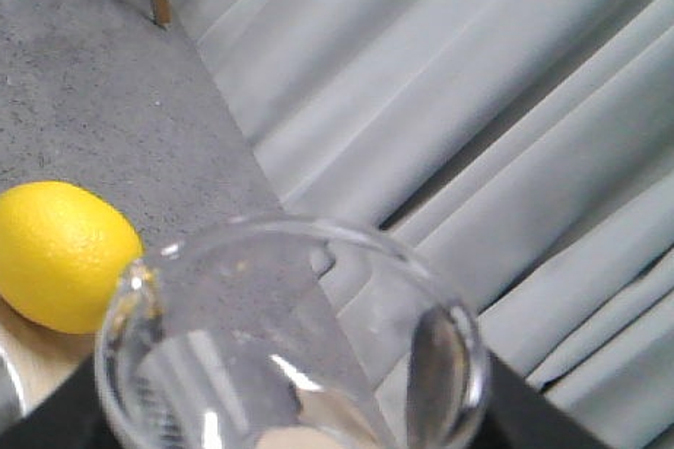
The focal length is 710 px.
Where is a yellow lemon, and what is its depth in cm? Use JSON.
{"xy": [57, 247], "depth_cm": 32.6}
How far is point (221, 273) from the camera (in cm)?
11.3
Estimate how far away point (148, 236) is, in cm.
52.4
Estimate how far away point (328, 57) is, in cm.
78.8
